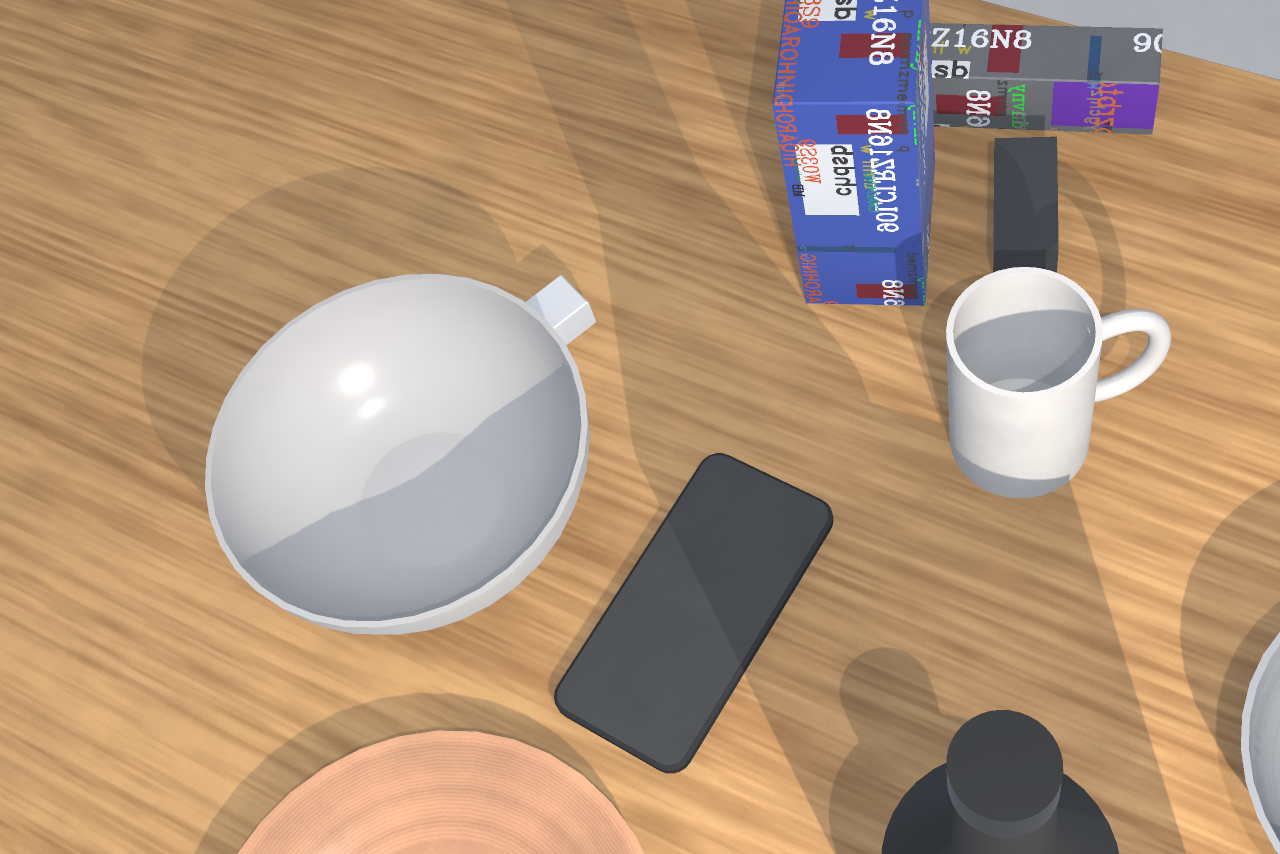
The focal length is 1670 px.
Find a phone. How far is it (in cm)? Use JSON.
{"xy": [693, 612], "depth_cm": 78.8}
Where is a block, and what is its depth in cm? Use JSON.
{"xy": [1025, 203], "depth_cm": 83.8}
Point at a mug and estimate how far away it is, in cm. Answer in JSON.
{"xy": [1033, 353], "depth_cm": 79.6}
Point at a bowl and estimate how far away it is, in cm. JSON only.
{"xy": [399, 455], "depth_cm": 86.3}
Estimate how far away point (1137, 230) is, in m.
0.852
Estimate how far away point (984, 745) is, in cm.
44.0
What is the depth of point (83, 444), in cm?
90.6
